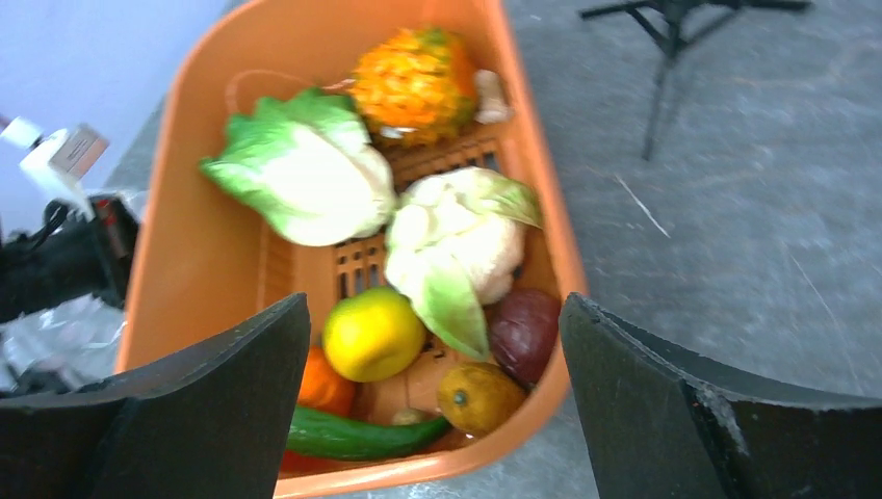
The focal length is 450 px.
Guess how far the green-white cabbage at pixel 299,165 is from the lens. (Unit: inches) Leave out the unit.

12.8

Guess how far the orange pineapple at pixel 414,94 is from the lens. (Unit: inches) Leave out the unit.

14.0

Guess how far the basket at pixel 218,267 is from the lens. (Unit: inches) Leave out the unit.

14.1

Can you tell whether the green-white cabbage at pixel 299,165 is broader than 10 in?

No

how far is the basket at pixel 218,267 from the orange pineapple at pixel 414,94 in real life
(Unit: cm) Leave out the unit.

20.8

